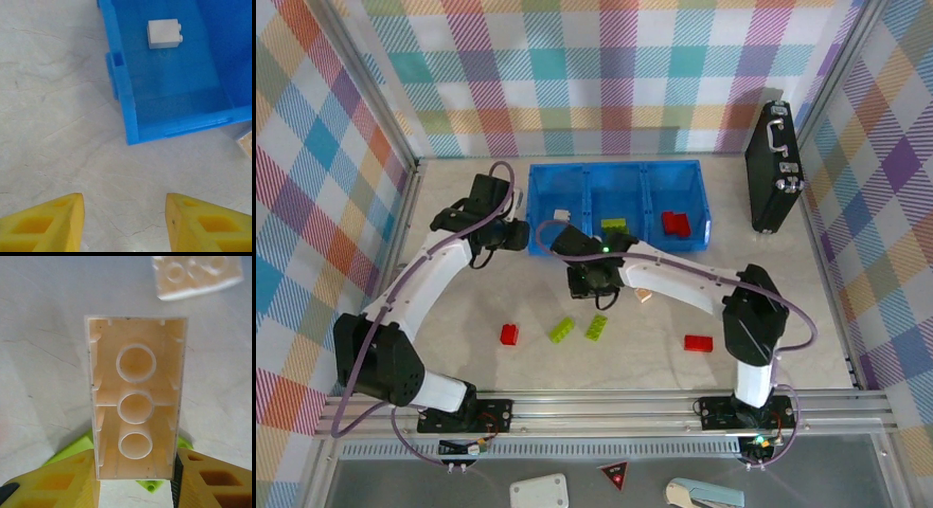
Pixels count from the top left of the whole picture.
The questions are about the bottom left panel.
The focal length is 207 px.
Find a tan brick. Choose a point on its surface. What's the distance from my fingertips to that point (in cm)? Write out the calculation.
Where the fingertips would meet: pixel (136, 460), depth: about 9.3 cm
Tan brick: pixel (135, 408), depth: about 7.2 cm
Ahead = object depth - fingertip depth = 7.2 - 9.3 = -2.1 cm
Right of the fingertips: about -0.1 cm
Down from the fingertips: about -2.6 cm
Distance = sqrt(ahead^2 + right^2 + down^2) = sqrt((-2.1)^2 + (-0.1)^2 + (-2.6)^2) = 3.3 cm
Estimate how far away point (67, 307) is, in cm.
19.9
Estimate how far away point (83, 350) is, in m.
0.20
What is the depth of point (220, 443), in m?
0.20
